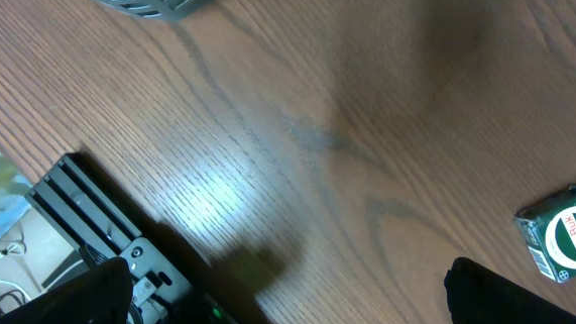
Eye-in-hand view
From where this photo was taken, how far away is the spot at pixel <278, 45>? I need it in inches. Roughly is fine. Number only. 12
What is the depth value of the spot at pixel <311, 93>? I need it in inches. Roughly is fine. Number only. 12
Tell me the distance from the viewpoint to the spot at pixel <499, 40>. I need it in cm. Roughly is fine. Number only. 30
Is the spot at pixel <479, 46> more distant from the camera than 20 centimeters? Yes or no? Yes.
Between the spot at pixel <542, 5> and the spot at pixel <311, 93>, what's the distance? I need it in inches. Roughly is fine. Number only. 9
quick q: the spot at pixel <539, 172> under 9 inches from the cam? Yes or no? No.
